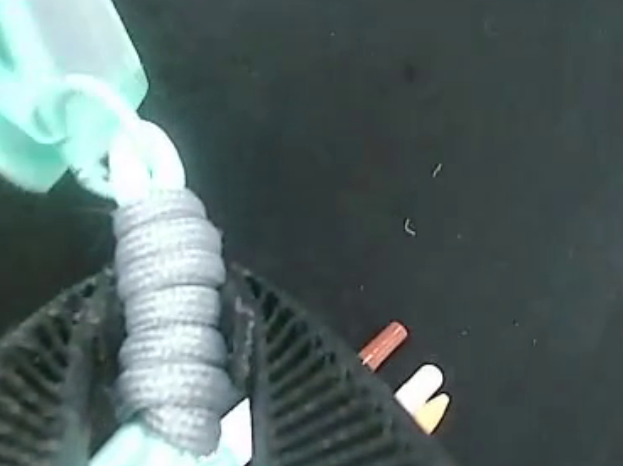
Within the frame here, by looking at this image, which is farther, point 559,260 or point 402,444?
point 559,260

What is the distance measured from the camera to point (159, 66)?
0.328 m

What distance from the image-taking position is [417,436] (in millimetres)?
96

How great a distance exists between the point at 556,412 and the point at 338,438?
0.307m

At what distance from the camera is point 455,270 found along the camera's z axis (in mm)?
366

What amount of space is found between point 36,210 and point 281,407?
23.5cm

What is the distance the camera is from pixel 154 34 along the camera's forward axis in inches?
12.92

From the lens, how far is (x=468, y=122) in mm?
373

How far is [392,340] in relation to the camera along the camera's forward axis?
1.147 ft

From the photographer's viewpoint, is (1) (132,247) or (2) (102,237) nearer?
(1) (132,247)

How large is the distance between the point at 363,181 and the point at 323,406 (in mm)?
258

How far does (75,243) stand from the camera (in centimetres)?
31.2

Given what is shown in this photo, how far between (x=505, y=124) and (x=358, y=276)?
0.107m

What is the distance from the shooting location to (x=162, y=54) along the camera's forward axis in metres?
0.329

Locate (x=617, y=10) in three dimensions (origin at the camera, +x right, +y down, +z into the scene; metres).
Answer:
(0.157, -0.115, 0.406)

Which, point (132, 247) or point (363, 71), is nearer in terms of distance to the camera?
point (132, 247)

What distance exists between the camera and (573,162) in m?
0.390

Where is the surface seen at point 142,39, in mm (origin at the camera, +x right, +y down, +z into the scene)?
(-74, -85, 326)

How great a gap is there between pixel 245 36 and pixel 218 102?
3.4cm

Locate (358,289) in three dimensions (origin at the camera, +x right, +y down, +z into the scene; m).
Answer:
(0.021, 0.026, 0.350)

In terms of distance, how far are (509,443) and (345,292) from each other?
0.340 ft
